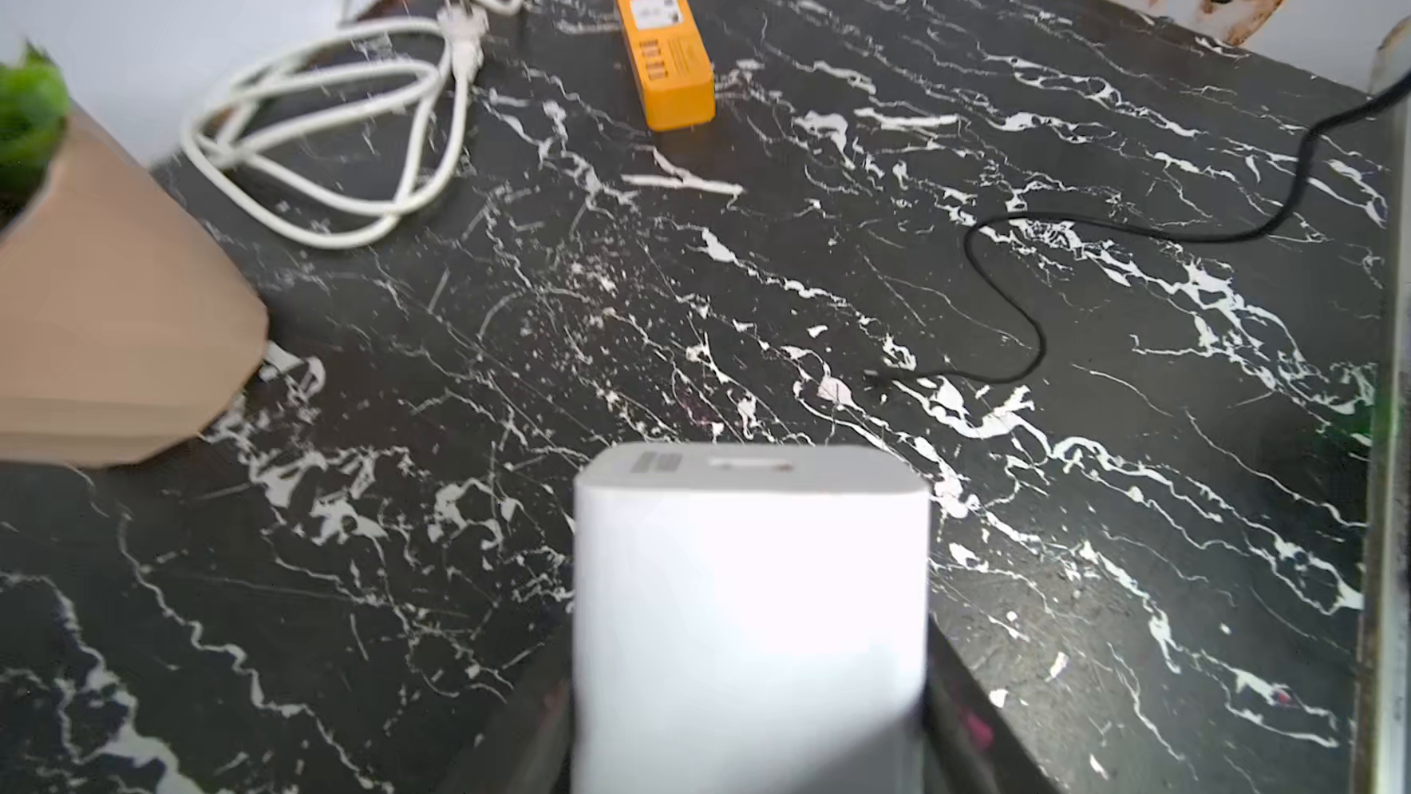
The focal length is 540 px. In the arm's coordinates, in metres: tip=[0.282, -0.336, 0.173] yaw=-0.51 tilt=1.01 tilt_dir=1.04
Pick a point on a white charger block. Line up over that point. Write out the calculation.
White charger block: at (768, 727)
Where the gripper would land: (743, 656)
Offset right in the picture ≈ 0.001 m
Offset up in the picture ≈ -0.011 m
Picture right, in the arm's axes = (cos(yaw), sin(yaw)) = (cos(-0.51), sin(-0.51)) = (0.873, -0.488)
Picture up, in the arm's axes = (-sin(yaw), cos(yaw)) = (0.488, 0.873)
Move = offset right × picture right + offset up × picture up = 0.001 × (0.873, -0.488) + (-0.011) × (0.488, 0.873) = (-0.004, -0.010) m
Goal = tip + move = (0.282, -0.336) + (-0.004, -0.010) = (0.278, -0.346) m
Distance to move = √((-0.004)² + (-0.010)²) = 0.011 m
Lined up already (within 0.02 m)? 0.011 < 0.02, so yes
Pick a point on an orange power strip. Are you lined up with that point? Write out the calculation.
Orange power strip: at (673, 71)
Where the gripper would land: (743, 656)
Offset right in the picture ≈ -0.046 m
Offset up in the picture ≈ 0.317 m
Picture right, in the arm's axes = (cos(yaw), sin(yaw)) = (cos(-0.51), sin(-0.51)) = (0.873, -0.488)
Picture up, in the arm's axes = (-sin(yaw), cos(yaw)) = (0.488, 0.873)
Move = offset right × picture right + offset up × picture up = -0.046 × (0.873, -0.488) + 0.317 × (0.488, 0.873) = (0.115, 0.299) m
Goal = tip + move = (0.282, -0.336) + (0.115, 0.299) = (0.397, -0.037) m
Distance to move = √(0.115² + 0.299²) = 0.320 m
Lined up (within 0.02 m)? 0.320 ≥ 0.02, so no
